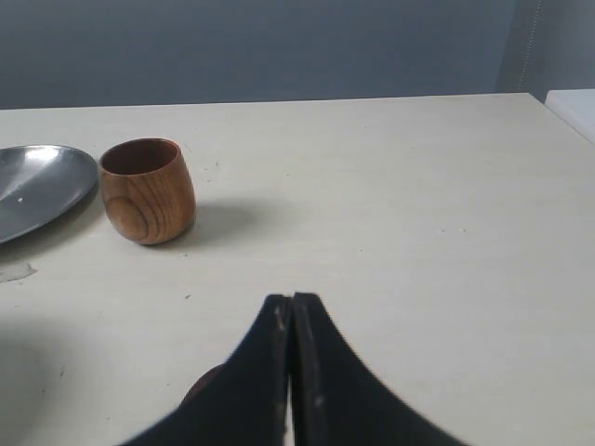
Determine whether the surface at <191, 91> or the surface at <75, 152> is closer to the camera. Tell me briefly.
the surface at <75, 152>
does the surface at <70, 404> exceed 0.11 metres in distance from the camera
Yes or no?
Yes.
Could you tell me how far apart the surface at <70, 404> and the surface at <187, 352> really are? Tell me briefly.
Roughly 0.074 metres.
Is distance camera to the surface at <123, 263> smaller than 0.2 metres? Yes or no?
No.
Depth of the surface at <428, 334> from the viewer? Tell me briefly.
Close to 0.321 metres.
